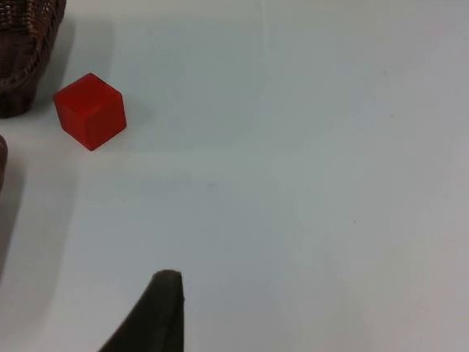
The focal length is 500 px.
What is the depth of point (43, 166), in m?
0.503
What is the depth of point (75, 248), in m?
0.442
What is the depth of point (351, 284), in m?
0.420
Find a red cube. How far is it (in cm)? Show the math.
Position in the image: (89, 110)
Edges: (72, 83), (110, 138)
Apparent span = √((110 − 72)² + (138 − 83)²) = 67 px
Physical span ≈ 6.7 cm
Distance from the camera = focal length × physical span / apparent span = 500 × 6.7 / 67 = 50.0 cm
